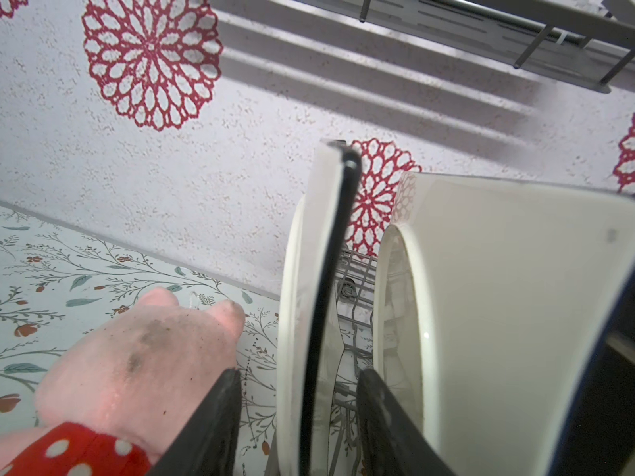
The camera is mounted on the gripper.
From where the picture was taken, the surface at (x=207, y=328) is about 193 millimeters away.
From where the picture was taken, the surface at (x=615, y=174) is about 378 millimeters away.
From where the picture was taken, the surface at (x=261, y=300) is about 384 millimeters away.
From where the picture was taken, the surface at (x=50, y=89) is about 379 millimeters away.
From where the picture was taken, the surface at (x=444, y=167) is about 388 millimeters away.
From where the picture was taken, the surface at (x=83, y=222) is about 433 millimeters away.
